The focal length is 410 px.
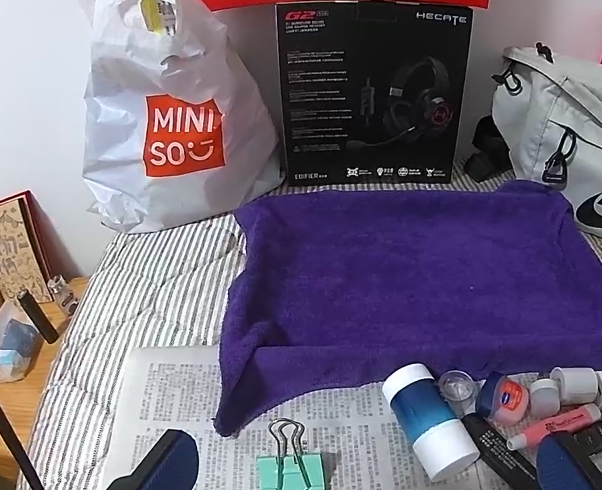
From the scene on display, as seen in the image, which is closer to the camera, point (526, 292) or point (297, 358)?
point (297, 358)

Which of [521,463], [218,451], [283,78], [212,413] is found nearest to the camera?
[521,463]

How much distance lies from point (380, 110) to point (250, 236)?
0.689 feet

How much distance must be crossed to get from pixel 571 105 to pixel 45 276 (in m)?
0.871

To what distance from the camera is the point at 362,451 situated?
242 mm

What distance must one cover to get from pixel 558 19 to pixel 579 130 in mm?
212

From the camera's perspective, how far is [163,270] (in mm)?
420

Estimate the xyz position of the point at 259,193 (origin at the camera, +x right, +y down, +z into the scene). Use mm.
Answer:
(-52, -65, 500)

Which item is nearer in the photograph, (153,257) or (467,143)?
(153,257)

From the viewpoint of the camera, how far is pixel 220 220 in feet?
1.579

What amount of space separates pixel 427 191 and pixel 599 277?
19.9 centimetres

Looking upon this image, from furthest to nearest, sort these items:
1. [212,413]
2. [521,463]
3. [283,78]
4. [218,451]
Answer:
[283,78], [212,413], [218,451], [521,463]

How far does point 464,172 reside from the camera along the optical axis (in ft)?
1.732

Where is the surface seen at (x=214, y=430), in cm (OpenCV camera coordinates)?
(-6.6, 12.9, 26.6)

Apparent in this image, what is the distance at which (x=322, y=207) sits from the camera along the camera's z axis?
426 mm

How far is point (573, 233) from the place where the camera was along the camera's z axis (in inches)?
13.95

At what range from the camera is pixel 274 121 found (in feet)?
1.612

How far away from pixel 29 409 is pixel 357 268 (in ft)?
1.787

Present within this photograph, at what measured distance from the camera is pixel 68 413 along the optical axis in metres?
0.289

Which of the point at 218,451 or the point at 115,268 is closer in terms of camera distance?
the point at 218,451

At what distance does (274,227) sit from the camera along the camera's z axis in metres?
0.405

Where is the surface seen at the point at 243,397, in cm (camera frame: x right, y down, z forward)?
(-4.2, 10.4, 26.5)

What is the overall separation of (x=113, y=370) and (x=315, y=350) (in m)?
0.190
